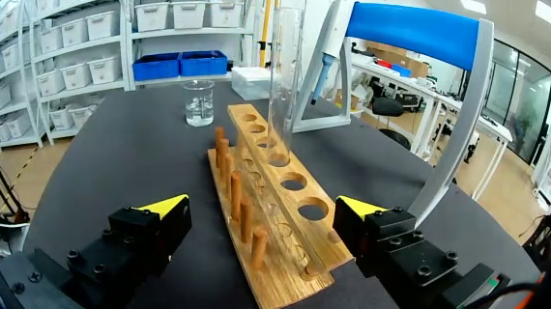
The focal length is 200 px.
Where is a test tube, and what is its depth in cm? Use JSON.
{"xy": [286, 43], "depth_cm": 13.2}
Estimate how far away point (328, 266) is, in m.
0.089
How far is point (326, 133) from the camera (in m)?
0.412
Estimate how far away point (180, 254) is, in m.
0.161
